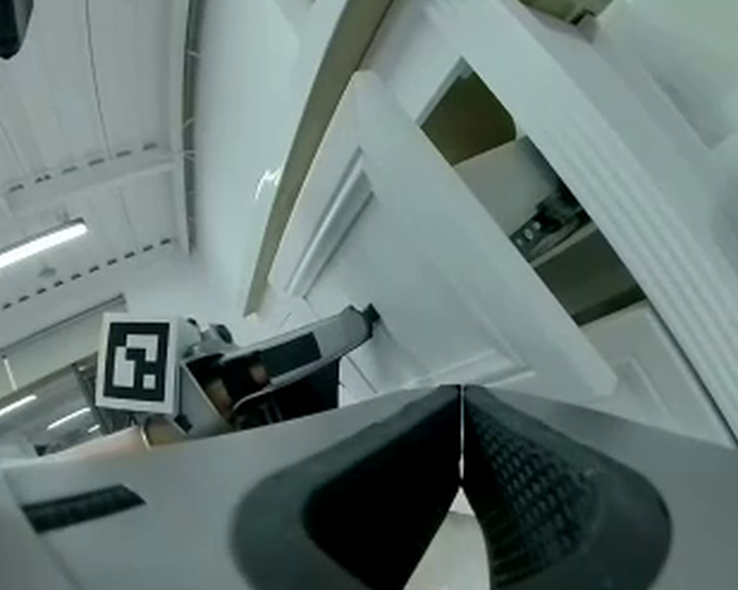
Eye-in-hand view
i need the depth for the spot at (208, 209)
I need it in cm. 325.7 cm
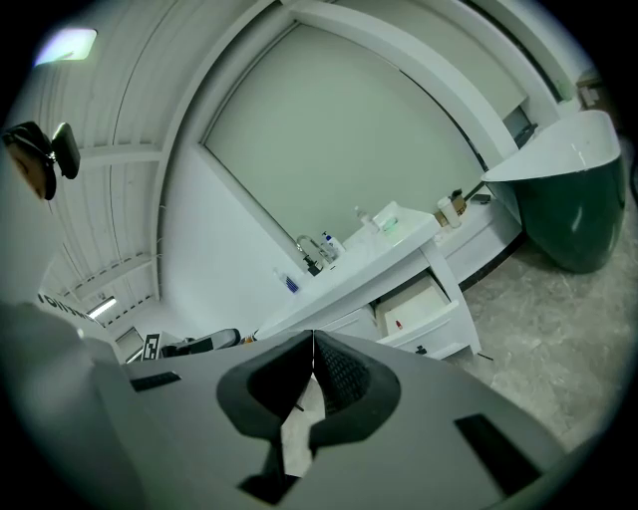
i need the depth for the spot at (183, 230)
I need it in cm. 143.8 cm
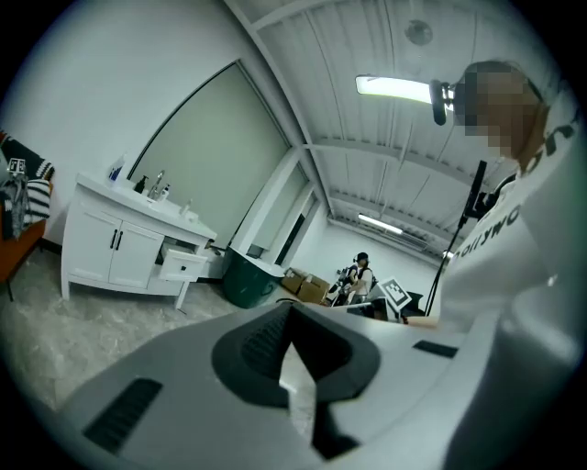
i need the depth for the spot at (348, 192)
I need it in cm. 326.9 cm
